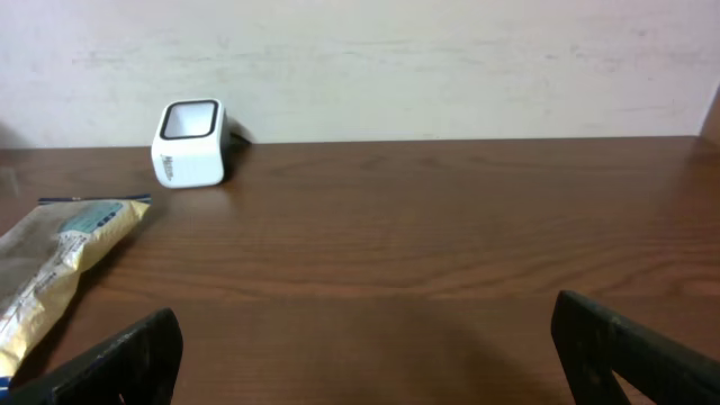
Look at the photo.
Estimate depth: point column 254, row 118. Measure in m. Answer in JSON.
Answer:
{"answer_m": 0.599}
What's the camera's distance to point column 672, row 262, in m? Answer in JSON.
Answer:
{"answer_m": 0.345}
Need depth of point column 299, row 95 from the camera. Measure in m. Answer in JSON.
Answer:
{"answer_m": 0.577}
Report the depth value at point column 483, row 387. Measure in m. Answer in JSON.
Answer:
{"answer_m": 0.246}
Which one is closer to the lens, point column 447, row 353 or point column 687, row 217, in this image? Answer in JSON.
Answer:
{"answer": "point column 447, row 353"}
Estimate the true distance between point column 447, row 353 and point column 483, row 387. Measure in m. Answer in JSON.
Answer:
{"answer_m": 0.032}
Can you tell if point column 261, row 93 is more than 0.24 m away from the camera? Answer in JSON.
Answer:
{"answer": true}
